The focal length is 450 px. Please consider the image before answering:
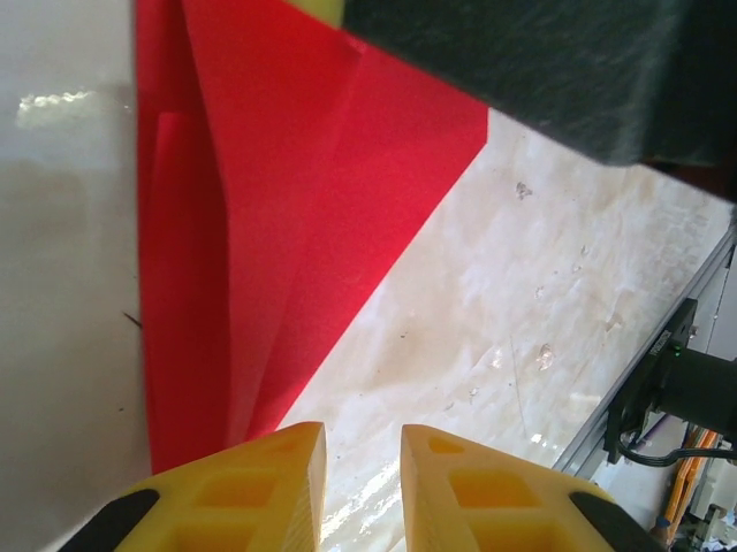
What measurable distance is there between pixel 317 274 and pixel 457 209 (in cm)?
5.7

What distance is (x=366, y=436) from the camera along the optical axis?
0.458 feet

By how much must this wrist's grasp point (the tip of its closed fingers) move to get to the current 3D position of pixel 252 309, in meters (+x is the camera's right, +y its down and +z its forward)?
(-0.024, -0.028, 0.003)

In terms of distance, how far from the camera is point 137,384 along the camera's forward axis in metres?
0.085

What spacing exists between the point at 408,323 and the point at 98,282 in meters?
0.087

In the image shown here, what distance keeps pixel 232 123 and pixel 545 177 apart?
5.29 inches

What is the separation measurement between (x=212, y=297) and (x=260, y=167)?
2.7cm

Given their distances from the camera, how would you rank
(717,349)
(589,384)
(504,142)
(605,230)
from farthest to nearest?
(717,349), (589,384), (605,230), (504,142)

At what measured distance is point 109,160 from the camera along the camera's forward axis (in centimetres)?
7.2

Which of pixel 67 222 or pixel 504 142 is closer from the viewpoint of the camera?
pixel 67 222

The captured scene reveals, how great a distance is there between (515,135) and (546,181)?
0.033 m

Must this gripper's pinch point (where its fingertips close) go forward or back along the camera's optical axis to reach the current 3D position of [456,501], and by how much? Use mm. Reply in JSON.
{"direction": "back", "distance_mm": 32}

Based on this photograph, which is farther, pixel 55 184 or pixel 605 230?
pixel 605 230

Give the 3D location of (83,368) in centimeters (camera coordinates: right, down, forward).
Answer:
(-4.8, 1.5, 7.8)

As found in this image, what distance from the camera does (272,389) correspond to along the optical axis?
0.107 meters

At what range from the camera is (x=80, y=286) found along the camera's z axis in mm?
74

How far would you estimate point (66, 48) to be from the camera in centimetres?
6.5

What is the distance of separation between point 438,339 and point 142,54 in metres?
0.117

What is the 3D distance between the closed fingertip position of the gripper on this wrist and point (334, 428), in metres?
0.036

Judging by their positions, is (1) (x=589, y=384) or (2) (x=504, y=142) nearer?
(2) (x=504, y=142)

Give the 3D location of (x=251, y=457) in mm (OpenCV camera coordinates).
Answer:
(-18, 29, 74)

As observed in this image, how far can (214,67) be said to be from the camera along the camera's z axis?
7.8 centimetres

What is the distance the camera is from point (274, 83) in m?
0.087

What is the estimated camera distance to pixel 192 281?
3.40 inches

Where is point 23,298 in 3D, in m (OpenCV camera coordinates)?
(-0.052, 0.003, 0.069)

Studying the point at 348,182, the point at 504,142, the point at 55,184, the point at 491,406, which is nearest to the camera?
the point at 55,184

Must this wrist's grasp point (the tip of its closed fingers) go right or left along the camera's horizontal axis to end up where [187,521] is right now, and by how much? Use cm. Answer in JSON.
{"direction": "left", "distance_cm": 2.3}
